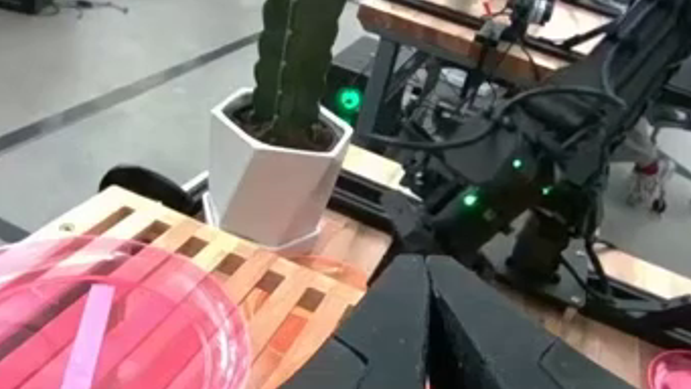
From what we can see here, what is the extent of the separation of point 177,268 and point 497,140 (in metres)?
0.30

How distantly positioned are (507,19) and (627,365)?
1399 mm

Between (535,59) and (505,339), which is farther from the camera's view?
(535,59)

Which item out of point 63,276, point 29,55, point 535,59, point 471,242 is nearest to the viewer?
point 63,276

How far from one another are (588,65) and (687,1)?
119mm

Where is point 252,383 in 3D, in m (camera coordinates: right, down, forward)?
(-0.046, 0.094, 0.331)

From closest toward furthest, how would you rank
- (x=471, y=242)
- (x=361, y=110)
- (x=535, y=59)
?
(x=471, y=242)
(x=535, y=59)
(x=361, y=110)

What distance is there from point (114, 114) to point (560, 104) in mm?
2445

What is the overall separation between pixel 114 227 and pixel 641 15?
1.752 feet

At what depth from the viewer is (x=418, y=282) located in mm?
91

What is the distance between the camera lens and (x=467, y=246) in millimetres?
611

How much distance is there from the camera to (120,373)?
0.31 meters

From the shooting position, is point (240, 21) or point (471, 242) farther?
point (240, 21)

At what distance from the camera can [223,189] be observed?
672mm

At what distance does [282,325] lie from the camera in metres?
0.37

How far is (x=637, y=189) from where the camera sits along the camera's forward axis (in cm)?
314.5

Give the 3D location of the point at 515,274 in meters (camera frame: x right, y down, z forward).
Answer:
(0.196, 0.092, 0.751)

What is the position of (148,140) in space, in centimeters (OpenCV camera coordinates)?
(-77.7, -21.5, 262.9)

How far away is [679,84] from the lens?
1802 mm

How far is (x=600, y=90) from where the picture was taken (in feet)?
1.98

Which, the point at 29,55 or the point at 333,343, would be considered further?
the point at 29,55

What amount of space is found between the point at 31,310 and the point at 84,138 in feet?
7.75

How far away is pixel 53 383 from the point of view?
29.4cm
